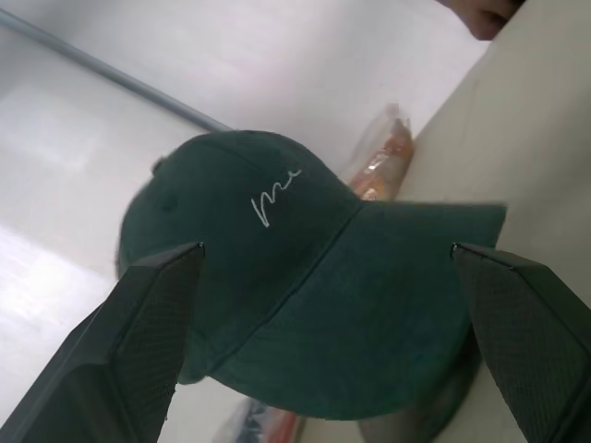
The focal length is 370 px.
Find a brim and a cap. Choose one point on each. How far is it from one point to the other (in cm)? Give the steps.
Brim: pixel (319, 369), depth ≈ 16.9 cm
Cap: pixel (331, 313), depth ≈ 17.1 cm
Offset in the image plane ≈ 2.6 cm
Depth offset = 17.1 - 16.9 = 0.2 cm
Total distance = sqrt(offset in the image plane^2 + depth offset^2) = sqrt(2.6^2 + 0.2^2) = 2.6 cm
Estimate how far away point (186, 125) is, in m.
0.841
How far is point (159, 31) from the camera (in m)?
0.840
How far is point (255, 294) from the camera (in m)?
0.177
